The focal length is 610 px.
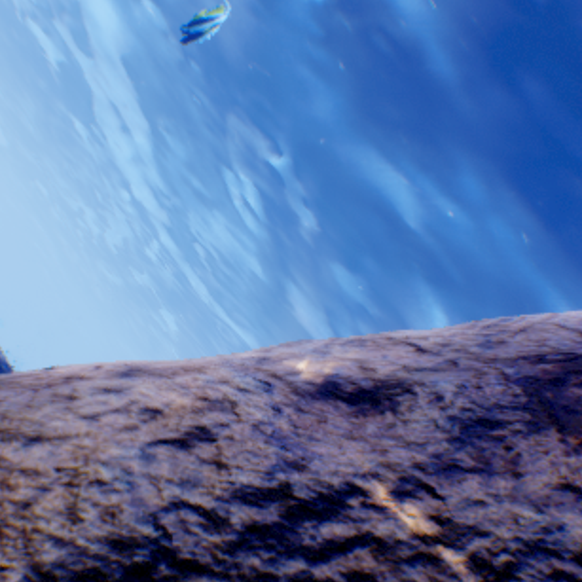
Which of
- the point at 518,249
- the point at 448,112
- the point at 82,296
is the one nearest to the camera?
the point at 448,112

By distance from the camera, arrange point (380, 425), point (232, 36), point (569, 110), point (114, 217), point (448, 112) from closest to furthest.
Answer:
point (380, 425)
point (569, 110)
point (448, 112)
point (232, 36)
point (114, 217)

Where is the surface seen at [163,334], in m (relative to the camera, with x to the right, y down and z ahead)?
(-8.30, 2.83, 38.25)

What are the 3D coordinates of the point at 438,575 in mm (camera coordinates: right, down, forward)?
(364, 719, 1567)

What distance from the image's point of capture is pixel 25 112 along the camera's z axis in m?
31.7

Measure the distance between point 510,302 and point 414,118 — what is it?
366 cm

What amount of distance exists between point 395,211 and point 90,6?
11.6 m

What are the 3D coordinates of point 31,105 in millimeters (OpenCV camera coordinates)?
(-13279, -9429, 29720)

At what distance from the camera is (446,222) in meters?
11.2

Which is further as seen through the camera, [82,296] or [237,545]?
[82,296]

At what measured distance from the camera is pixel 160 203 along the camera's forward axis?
75.6ft

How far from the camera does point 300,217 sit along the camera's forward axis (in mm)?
15161

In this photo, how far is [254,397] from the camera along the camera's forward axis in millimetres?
2056

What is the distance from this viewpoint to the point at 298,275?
17.3 meters

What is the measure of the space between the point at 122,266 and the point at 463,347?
34882mm

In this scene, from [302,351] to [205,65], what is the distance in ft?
42.6

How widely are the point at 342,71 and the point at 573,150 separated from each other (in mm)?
4205

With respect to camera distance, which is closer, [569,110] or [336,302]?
[569,110]

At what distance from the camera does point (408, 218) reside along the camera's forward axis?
39.2 ft

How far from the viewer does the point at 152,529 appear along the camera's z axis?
4.50 feet

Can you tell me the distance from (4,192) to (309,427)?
67.0 metres

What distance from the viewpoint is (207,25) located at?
580 cm

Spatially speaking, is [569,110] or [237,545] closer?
[237,545]
